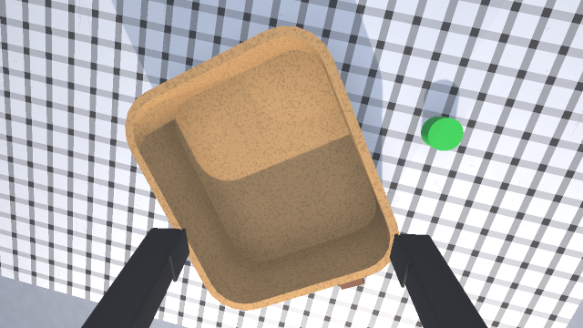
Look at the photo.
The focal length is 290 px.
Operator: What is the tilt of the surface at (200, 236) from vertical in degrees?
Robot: Around 0 degrees.
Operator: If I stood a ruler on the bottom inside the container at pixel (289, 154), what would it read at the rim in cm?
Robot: Around 7.0 cm.
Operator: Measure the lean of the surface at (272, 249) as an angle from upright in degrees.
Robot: Around 90 degrees.
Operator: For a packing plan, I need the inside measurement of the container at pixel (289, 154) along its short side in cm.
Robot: Around 17.0 cm.
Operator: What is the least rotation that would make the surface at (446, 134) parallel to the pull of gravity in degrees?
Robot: Around 90 degrees.
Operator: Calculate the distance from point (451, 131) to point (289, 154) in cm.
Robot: Around 15.6 cm.
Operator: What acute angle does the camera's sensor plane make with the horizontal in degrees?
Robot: Around 16 degrees.
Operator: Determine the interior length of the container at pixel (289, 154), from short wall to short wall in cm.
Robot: Around 20.2 cm.
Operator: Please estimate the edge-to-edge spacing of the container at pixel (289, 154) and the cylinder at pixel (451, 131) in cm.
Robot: Around 5.7 cm.
